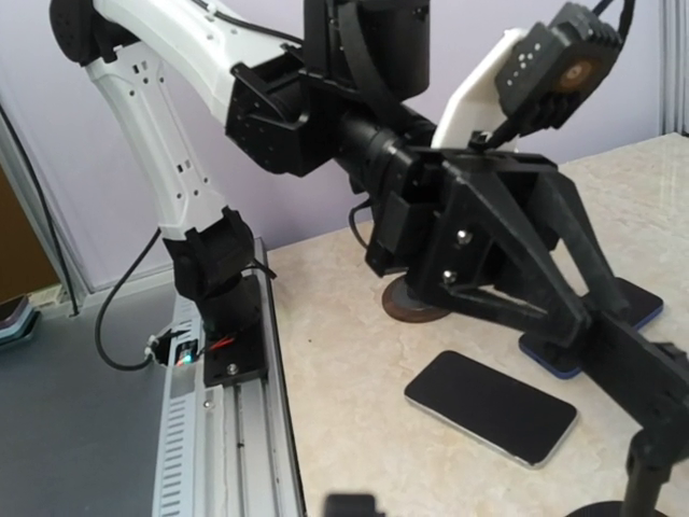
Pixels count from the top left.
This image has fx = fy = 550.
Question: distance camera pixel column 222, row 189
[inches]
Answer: ~31.4 in

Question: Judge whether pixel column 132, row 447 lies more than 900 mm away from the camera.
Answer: No

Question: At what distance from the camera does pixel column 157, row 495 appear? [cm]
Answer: ~45.4 cm

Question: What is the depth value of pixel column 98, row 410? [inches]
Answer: ~22.4 in

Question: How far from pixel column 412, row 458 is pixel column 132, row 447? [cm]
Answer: ~27.8 cm

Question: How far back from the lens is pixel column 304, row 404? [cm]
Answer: ~52.0 cm

